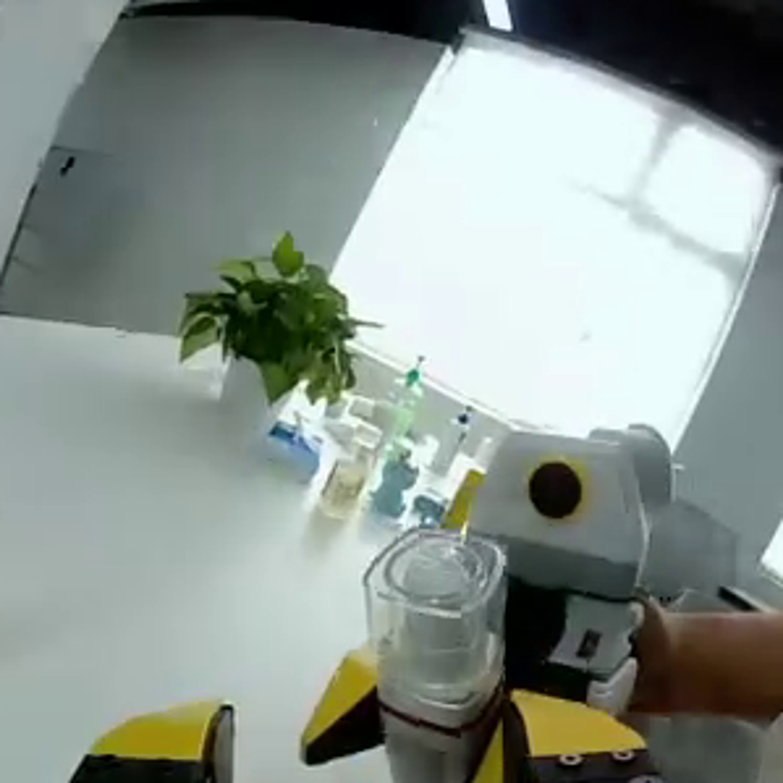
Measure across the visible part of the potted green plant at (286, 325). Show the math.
True size ≈ 27.0 cm
Edges: (229, 375), (332, 287)
Size in the image = √((332 − 229)² + (375 − 287)²) = 135 px
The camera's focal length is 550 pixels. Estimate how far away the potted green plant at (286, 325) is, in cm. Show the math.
Depth = focal length × true size / size in the image = 550 × 27.0 / 135 = 110.0 cm
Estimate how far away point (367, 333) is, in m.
2.52
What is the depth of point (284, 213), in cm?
252.7
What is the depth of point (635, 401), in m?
2.18
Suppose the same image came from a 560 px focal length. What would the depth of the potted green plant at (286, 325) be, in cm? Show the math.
Depth = focal length × true size / size in the image = 560 × 27.0 / 135 = 112.0 cm
